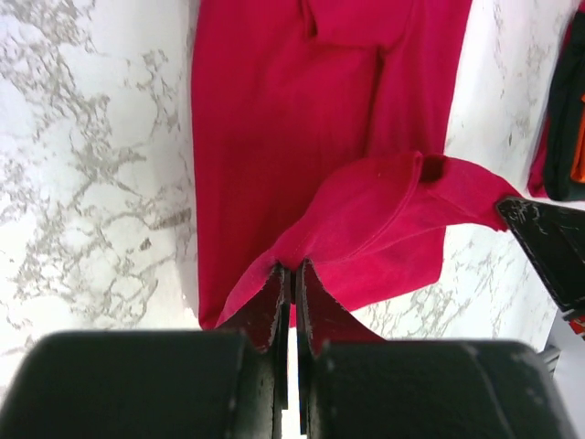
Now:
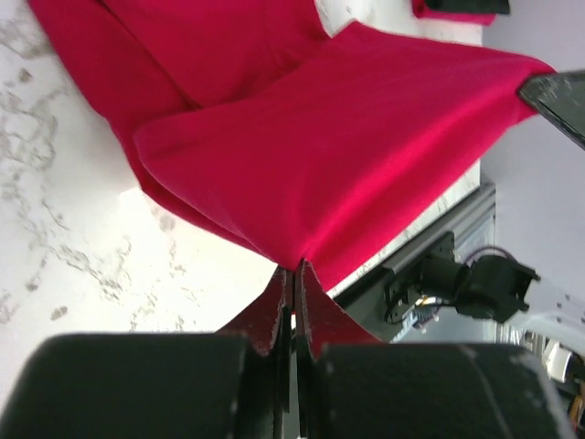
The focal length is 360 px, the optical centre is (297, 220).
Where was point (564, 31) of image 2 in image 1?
out of view
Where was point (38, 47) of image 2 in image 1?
[167, 220]
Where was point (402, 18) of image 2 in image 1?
hidden
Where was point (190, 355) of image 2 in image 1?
on the gripper
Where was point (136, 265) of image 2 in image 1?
hidden
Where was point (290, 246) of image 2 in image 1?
moved
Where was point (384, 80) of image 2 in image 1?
hidden
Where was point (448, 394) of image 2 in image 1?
on the gripper
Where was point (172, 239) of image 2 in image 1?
hidden
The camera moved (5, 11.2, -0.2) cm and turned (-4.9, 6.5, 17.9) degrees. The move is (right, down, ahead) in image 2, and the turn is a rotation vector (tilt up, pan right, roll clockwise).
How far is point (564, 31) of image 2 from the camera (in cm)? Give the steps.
In image 1: out of view, so can't triangulate
Estimated depth ≈ 57.2 cm
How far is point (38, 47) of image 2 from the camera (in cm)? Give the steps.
In image 1: (167, 220)
Lens distortion: small
Corrected for the turn = (167, 220) rotated by (4.9, -6.5, -17.9) degrees = (121, 237)
Shift in y = 237 - 47 = 190 px
Pixels from centre = 237 - 220 = 17 px
Depth = (focal length * move down - pixels from centre * move ahead) / shift = (360 * 11.2 - 17 * (-0.2)) / 190 = (4032 - (-3.4)) / 190 = 4035.4 / 190 = 21.2 cm
